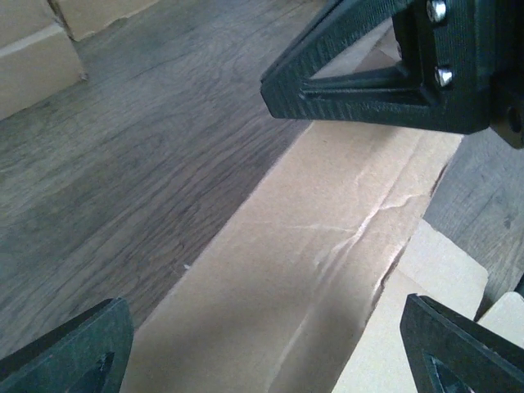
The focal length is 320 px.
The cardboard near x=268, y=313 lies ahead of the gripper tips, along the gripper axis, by 0.7 cm.
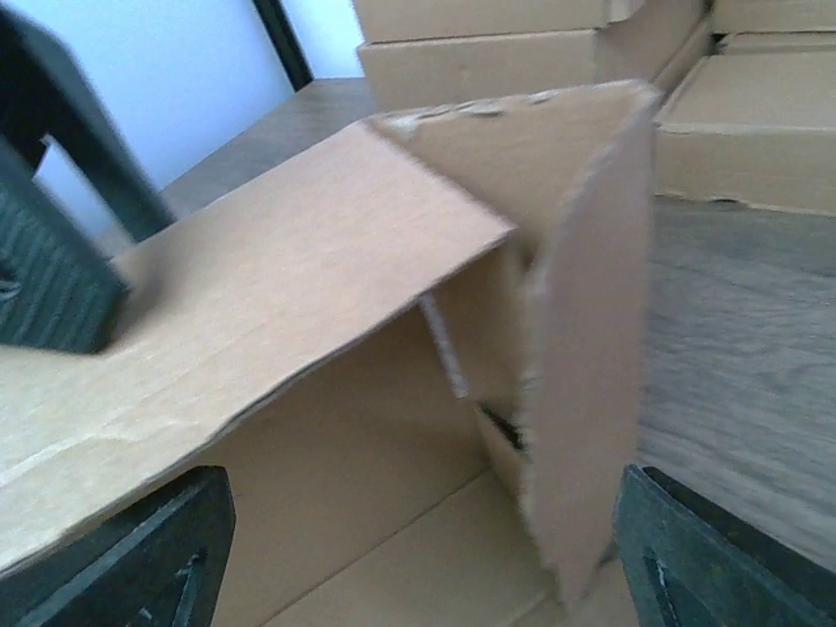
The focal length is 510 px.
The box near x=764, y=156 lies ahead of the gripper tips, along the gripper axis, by 23.5 cm.
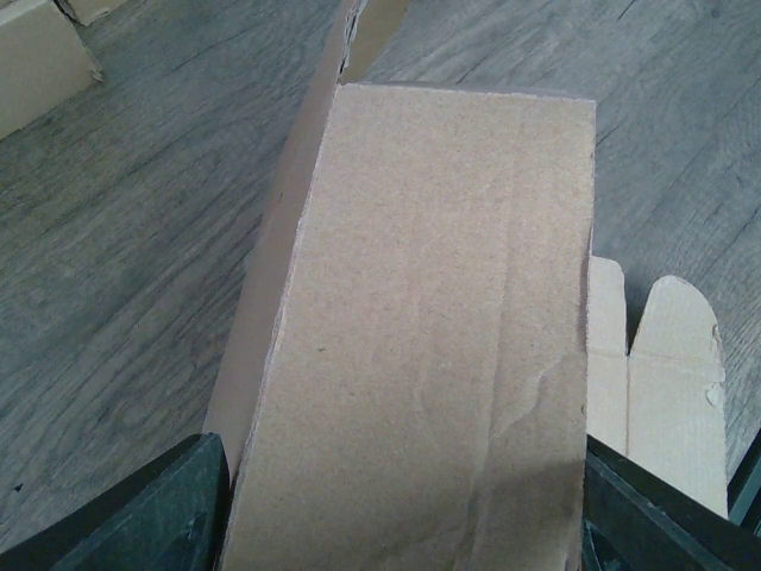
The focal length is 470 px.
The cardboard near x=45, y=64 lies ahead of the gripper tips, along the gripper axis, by 23.0 cm.
